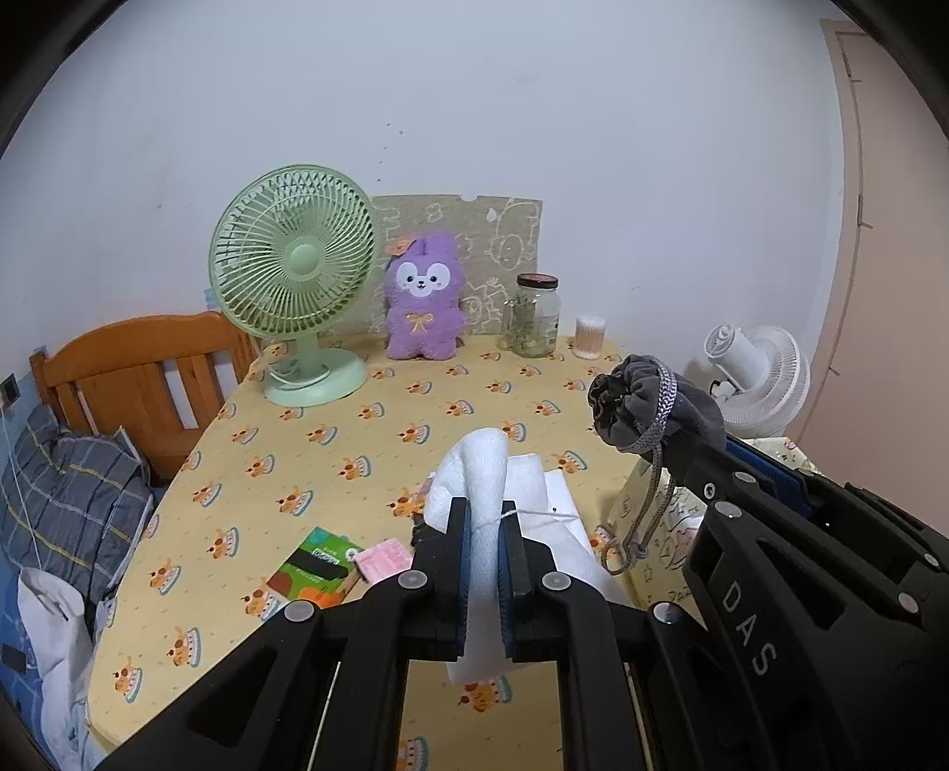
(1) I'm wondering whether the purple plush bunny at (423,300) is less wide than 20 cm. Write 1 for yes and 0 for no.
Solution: 1
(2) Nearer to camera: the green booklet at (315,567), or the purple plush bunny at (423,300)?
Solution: the green booklet
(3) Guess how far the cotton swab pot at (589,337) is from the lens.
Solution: 63.5 cm
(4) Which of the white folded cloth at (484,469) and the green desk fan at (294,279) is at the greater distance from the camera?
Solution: the green desk fan
